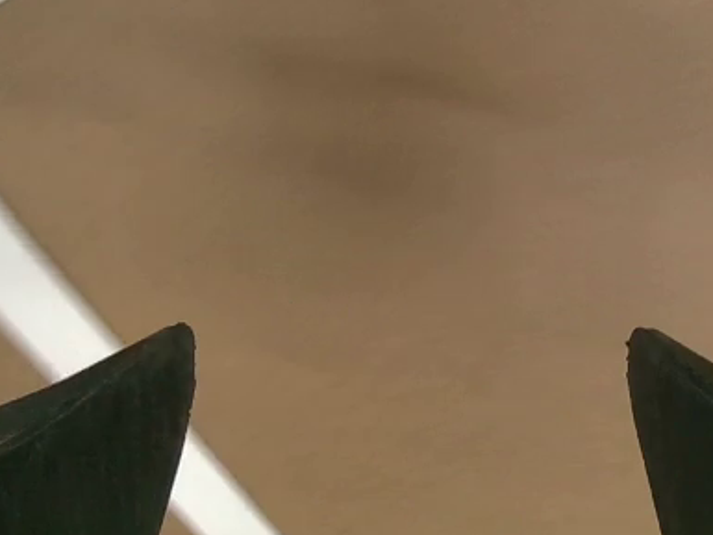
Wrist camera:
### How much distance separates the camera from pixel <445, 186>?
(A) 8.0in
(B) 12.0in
A

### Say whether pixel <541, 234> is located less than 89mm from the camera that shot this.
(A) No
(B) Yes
A

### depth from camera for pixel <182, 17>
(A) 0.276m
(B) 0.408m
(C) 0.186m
C

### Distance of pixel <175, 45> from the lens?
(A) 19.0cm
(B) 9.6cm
A

